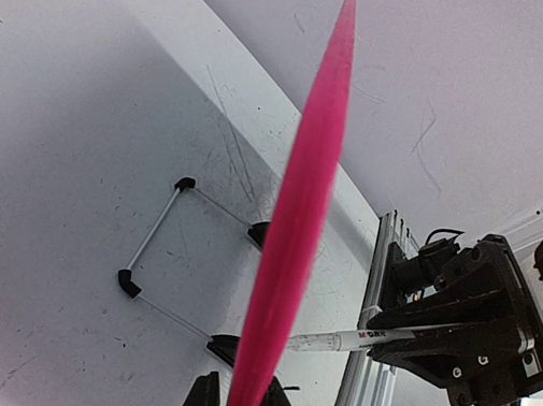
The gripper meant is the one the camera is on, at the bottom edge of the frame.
Calculate the tool-frame translation, excluding approach, that aligns the gripper with the pink blade seen at (296, 229).
Jog 6 mm right and 67 mm up.
Please report the distance between the lens and the pink blade seen at (296, 229).
It's about 41 mm away.
to reach the white marker seen at (351, 339) do the jaws go right?
yes
